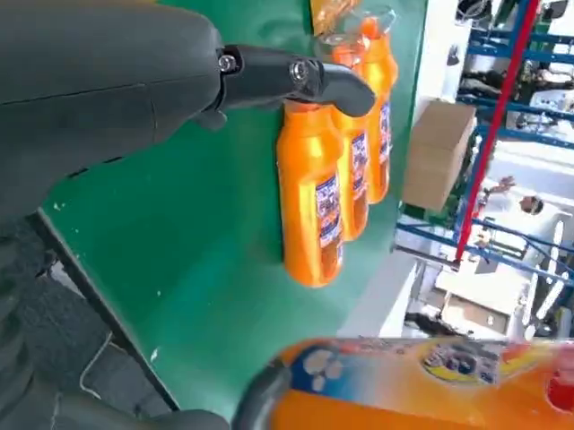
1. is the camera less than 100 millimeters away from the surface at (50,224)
no
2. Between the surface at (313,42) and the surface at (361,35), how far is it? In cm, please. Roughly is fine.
6
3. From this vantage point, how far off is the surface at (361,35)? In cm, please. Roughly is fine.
46
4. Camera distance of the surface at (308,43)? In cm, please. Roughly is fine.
44
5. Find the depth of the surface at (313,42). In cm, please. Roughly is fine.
45
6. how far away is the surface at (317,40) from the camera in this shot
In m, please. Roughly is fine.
0.45
